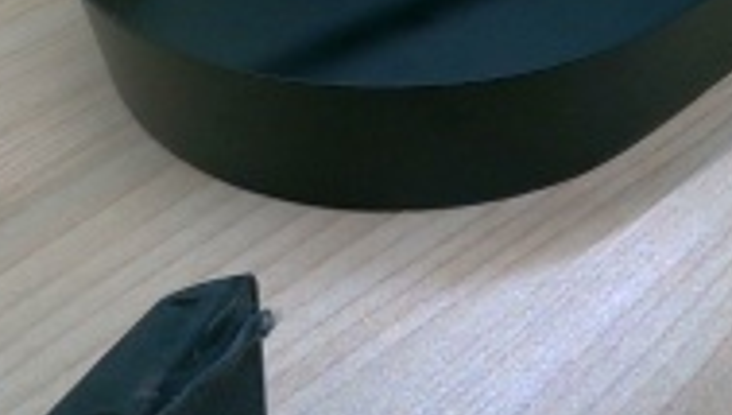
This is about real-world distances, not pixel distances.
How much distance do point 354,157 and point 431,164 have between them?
1.5cm

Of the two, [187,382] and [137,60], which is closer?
[187,382]

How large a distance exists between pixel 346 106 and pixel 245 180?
0.108 ft

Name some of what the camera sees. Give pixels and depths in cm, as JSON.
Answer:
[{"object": "black oval tray", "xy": [404, 114], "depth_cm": 15.3}]

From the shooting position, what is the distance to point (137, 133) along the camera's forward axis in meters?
0.194

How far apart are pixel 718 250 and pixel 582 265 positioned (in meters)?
0.027

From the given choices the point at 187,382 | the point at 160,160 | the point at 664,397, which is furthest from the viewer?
the point at 160,160

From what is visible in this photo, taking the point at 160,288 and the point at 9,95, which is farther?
the point at 9,95

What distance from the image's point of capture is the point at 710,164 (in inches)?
6.79

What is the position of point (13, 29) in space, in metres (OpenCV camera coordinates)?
(-0.088, -0.044, 0.227)

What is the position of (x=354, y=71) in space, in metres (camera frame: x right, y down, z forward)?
(-0.002, -0.031, 0.203)

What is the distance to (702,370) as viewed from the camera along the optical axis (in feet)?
0.455

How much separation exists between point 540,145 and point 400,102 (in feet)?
0.100

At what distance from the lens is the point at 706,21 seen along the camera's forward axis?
0.554ft

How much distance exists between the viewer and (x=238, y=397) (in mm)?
89

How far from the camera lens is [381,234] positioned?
0.167 meters

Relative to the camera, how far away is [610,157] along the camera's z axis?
0.175 meters

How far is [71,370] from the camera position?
0.151 metres
